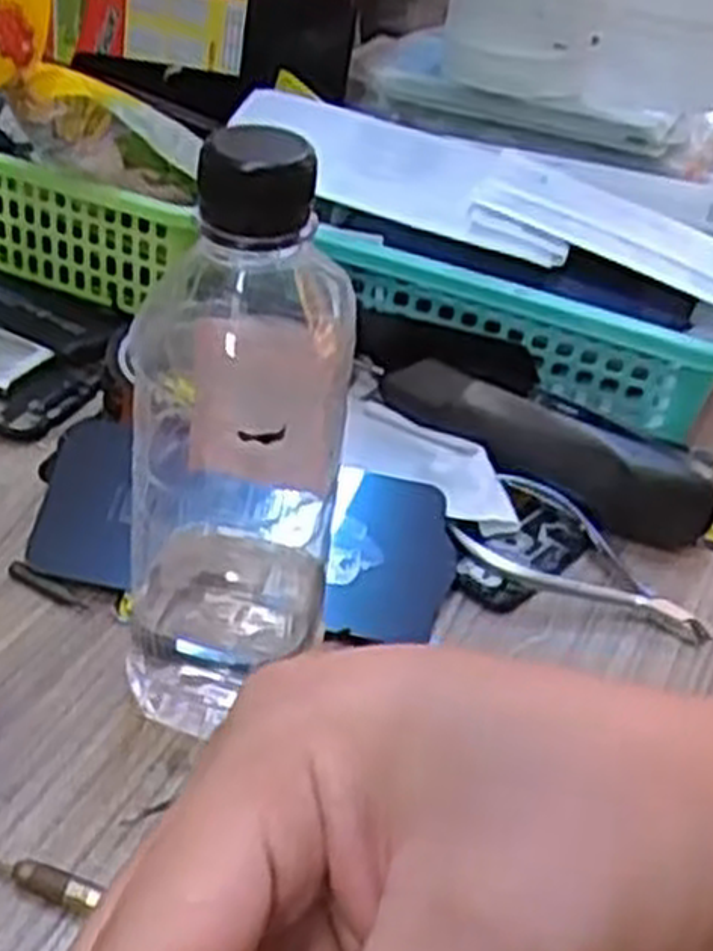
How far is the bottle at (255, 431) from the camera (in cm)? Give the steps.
Edge pixels: (266, 127), (195, 738)
Actual span ≈ 18.4 cm
Span in the image = √((266 − 195)² + (738 − 127)²) = 615 px
Focal length ≈ 1180 px
Distance = focal length × actual span ÷ span in the image = 1180 × 18.4 ÷ 615 = 35.3 cm
